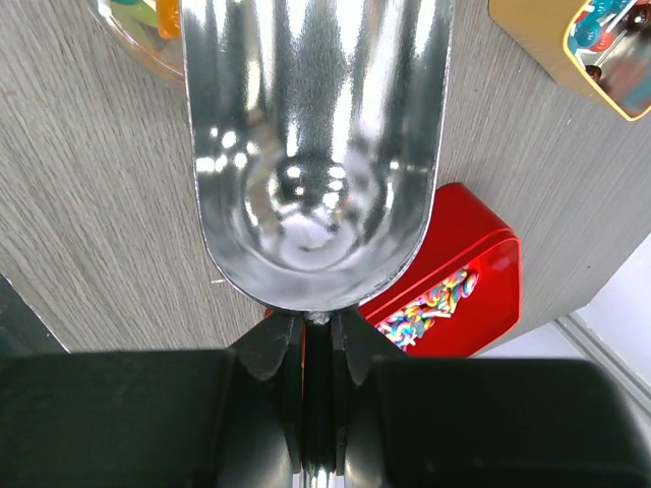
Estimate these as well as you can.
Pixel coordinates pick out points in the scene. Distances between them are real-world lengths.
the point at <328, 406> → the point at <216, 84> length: 8.3 cm.
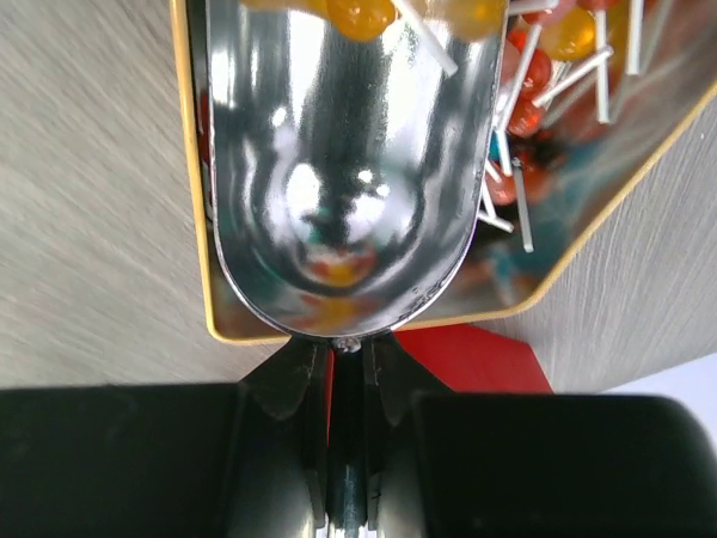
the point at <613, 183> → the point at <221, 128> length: 12.2 cm.
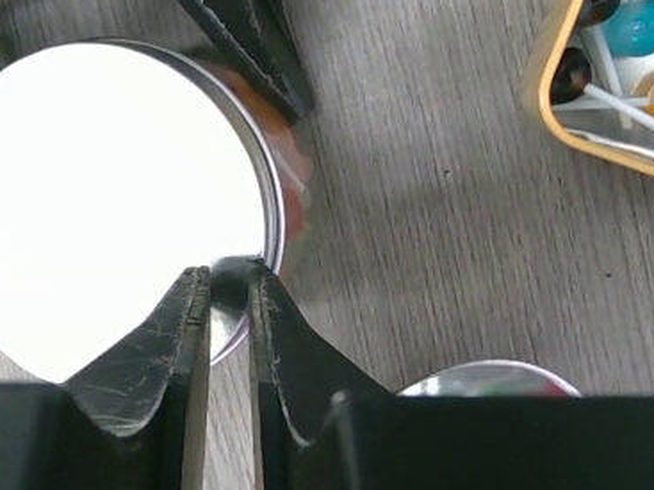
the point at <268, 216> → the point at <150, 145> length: 2.9 cm.
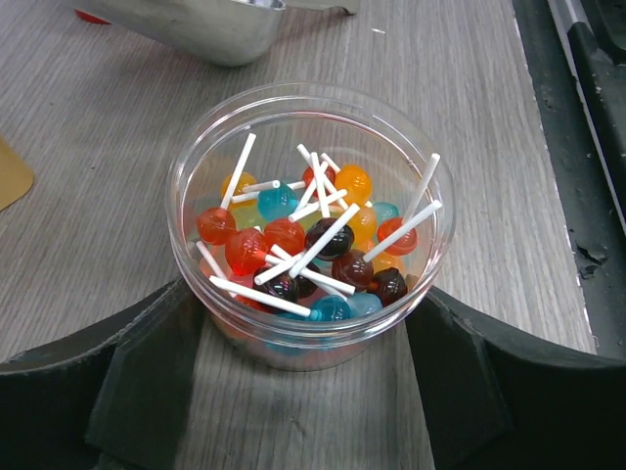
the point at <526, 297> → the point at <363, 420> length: 8.8 cm.
